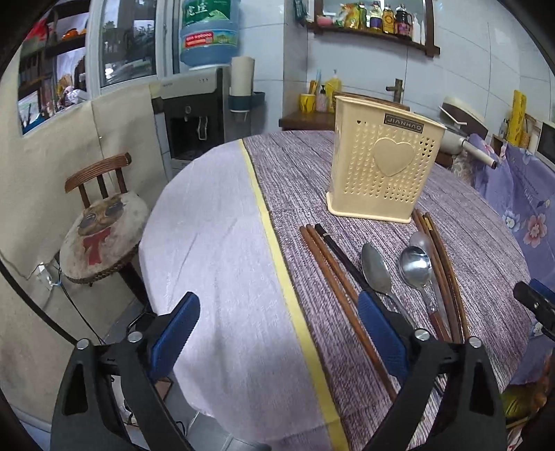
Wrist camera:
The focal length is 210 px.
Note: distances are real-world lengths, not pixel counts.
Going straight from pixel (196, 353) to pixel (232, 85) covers 85 centimetres.
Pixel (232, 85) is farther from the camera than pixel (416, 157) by 45 centimetres.
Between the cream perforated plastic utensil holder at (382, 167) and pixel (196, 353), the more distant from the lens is the cream perforated plastic utensil holder at (382, 167).
